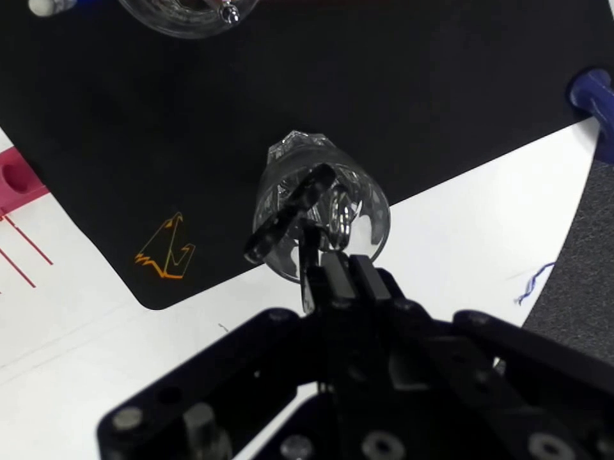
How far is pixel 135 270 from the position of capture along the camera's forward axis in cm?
38.1

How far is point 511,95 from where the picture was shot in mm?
353

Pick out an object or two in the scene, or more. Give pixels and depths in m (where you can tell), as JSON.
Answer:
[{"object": "clear glass cup", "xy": [370, 191]}, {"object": "black mat", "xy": [176, 96], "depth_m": 0.322}, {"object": "silver scissors", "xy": [341, 220]}]

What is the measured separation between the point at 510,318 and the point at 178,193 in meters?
0.338

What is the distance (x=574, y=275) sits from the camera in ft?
4.505

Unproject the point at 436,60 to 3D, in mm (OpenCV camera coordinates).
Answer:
(94, -125, 334)

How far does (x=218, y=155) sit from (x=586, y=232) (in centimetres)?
128.5

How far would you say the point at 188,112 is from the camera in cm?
32.8

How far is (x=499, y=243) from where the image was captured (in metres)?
0.411

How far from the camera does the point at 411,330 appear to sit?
4.54 inches

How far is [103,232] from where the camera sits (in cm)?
36.2

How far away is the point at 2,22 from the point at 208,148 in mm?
166

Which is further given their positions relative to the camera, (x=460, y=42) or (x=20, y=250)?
(x=20, y=250)

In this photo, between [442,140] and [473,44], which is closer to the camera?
[473,44]

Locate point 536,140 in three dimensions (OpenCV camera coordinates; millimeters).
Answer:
(181, -71, 372)

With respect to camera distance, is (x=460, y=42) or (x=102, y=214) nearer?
(x=460, y=42)

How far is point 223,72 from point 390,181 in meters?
0.160

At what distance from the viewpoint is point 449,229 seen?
1.309 feet
